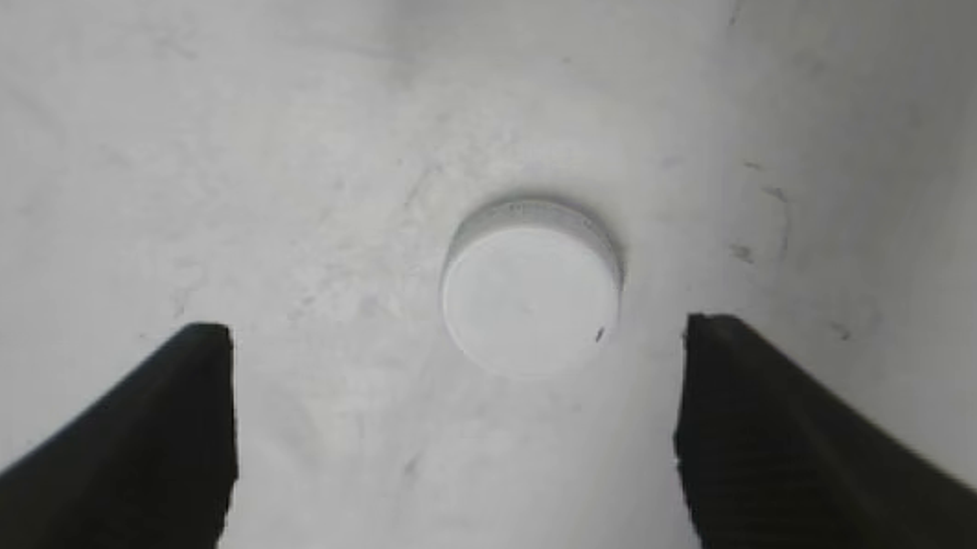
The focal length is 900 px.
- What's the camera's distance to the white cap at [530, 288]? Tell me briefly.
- About 194 mm.
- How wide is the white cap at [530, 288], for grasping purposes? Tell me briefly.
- Around 38 mm across.
